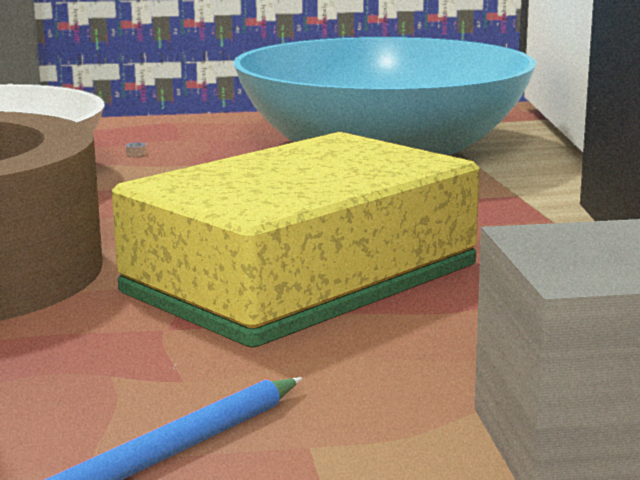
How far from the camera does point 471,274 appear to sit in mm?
418

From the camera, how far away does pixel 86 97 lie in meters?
0.562

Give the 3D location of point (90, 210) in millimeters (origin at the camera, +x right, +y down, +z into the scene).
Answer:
(-80, -10, 408)

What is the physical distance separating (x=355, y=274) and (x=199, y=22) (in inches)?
123.82

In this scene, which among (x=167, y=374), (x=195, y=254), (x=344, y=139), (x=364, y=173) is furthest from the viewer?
(x=344, y=139)

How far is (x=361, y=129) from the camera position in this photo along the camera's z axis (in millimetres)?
523

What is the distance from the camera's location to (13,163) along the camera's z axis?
381 mm

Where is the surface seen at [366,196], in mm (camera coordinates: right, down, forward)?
(15, -14, 378)

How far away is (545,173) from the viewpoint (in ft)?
1.792

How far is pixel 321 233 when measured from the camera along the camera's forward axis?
0.365 metres

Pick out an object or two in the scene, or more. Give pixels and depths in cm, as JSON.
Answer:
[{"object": "sponge", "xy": [293, 233], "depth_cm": 35.7}]

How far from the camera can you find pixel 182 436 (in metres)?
0.292

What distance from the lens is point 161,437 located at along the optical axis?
28.8 centimetres

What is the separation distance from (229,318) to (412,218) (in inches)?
2.96

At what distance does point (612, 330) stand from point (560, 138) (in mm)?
368

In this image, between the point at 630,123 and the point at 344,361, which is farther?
the point at 630,123

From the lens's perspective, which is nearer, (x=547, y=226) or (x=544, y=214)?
(x=547, y=226)

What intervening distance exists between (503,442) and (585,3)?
1.001 feet
